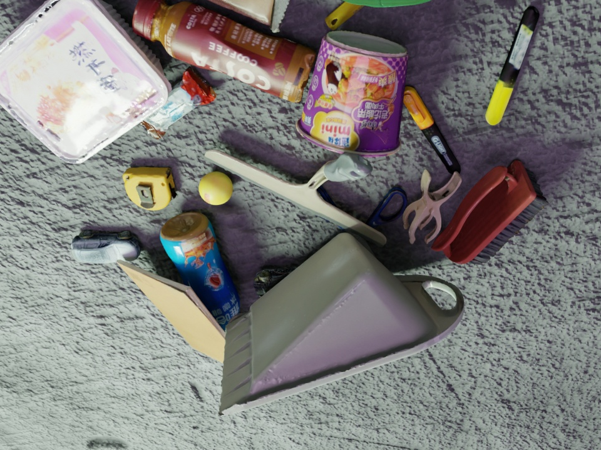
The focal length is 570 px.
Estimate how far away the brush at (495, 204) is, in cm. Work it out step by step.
Opposite edges: (532, 173), (447, 258)
Real span parallel to the image plane ≈ 14.1 cm
Span in the image = √((532 − 447)² + (258 − 173)²) = 120 px
Depth = focal length × real span ÷ span in the image = 570 × 14.1 ÷ 120 = 67.0 cm
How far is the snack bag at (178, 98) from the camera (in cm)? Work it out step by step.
Opposite edges: (147, 131), (205, 80)
Real span parallel to the image plane ≈ 8.6 cm
Span in the image = √((205 − 147)² + (131 − 80)²) = 77 px
Depth = focal length × real span ÷ span in the image = 570 × 8.6 ÷ 77 = 63.7 cm
